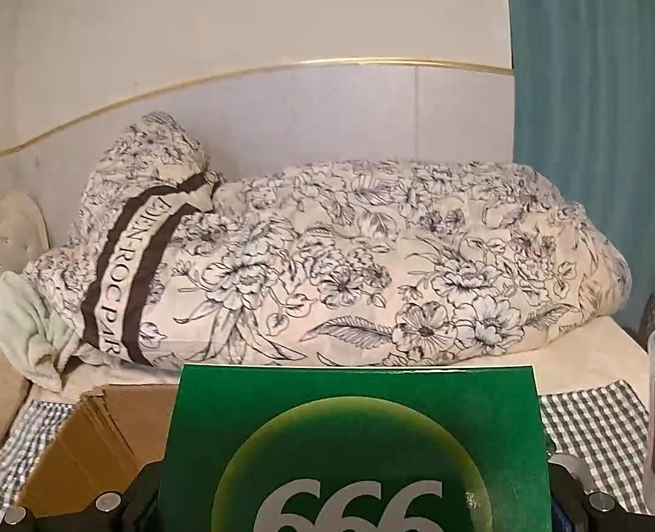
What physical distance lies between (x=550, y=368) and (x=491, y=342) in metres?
0.116

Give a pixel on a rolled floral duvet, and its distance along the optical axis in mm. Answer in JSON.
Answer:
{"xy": [356, 267], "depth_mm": 582}

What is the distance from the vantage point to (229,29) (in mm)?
1054

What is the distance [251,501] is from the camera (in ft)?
0.213

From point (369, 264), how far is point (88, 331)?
1.623 feet

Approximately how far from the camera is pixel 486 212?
0.694 m

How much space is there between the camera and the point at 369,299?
55.3cm

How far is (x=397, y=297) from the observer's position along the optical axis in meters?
0.560

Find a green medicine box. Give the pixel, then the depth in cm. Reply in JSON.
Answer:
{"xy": [356, 514], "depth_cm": 6.1}

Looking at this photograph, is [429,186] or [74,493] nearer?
[74,493]

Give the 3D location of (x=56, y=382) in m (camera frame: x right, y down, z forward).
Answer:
(-0.553, 0.204, 0.575)

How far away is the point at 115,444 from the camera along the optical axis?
36.9 centimetres

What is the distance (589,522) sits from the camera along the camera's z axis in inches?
2.01

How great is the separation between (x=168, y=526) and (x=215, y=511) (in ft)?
0.043

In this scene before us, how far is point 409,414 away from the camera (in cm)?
7.3

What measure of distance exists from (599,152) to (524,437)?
149.3 cm

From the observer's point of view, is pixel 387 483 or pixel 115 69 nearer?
pixel 387 483

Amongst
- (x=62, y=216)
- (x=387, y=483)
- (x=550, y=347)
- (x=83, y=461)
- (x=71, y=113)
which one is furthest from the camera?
(x=62, y=216)

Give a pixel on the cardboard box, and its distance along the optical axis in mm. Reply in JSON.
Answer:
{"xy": [92, 454], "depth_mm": 326}

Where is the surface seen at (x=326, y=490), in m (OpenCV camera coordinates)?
(-0.001, 0.045, 0.065)
